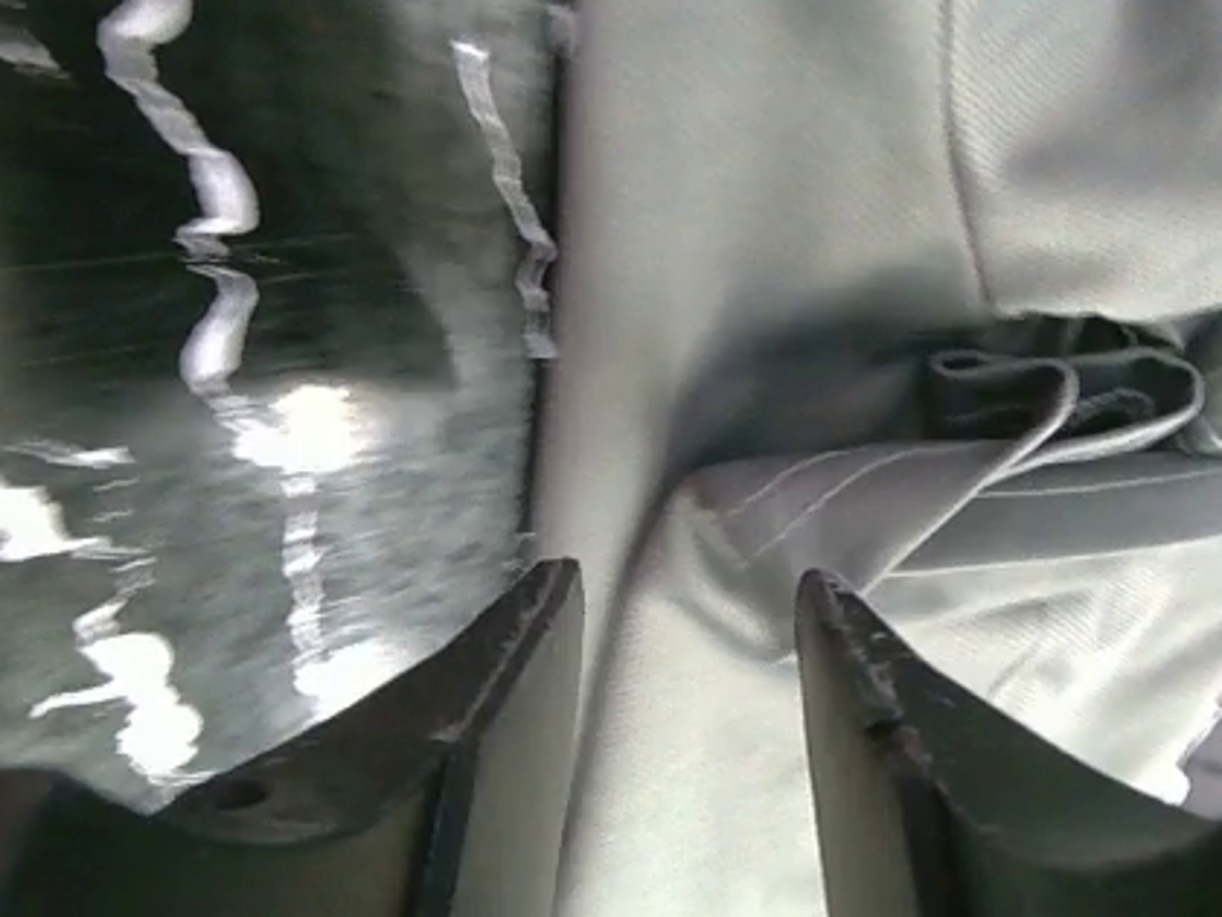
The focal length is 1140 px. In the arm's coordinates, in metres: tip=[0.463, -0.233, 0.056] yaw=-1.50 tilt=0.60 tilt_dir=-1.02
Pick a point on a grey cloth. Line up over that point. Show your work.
Grey cloth: pixel (1037, 85)
Where the gripper would land: (562, 440)
Gap right in the picture ≈ 0.078 m
Gap up in the picture ≈ 0.048 m
Picture right, in the arm's axes = (cos(yaw), sin(yaw)) = (cos(-1.50), sin(-1.50)) = (0.071, -0.997)
Picture up, in the arm's axes = (-sin(yaw), cos(yaw)) = (0.997, 0.071)
Move = gap right * picture right + gap up * picture up = 0.078 * (0.071, -0.997) + 0.048 * (0.997, 0.071) = (0.053, -0.074) m
New position = tip + move = (0.463, -0.233) + (0.053, -0.074) = (0.516, -0.307) m
Distance to move = sqrt(0.053^2 + (-0.074)^2) = 0.091 m
Lined up before the move (within 0.02 m)? 0.091 >= 0.02, so no
